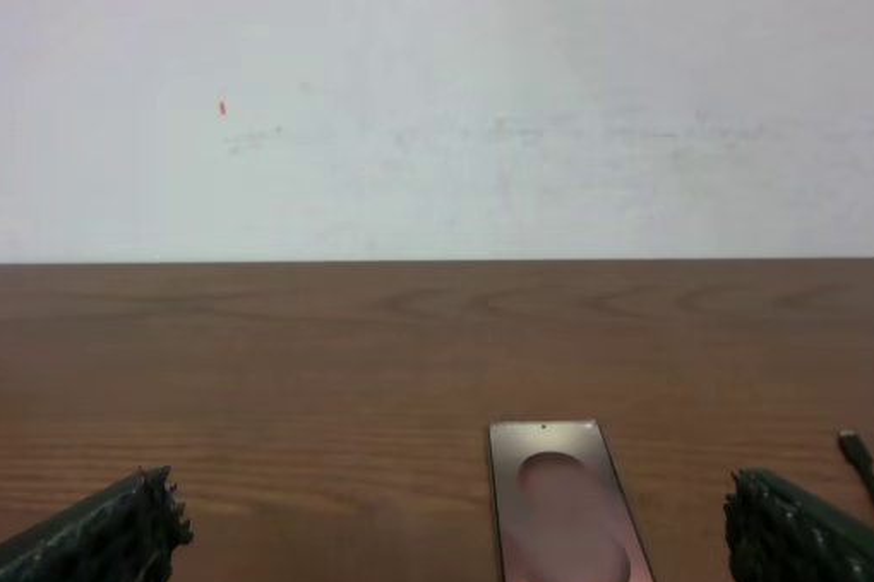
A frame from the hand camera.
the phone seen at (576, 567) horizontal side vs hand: Right
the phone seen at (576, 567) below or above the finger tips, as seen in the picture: Below
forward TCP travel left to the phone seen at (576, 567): 12.6 cm
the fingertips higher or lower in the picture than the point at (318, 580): Higher
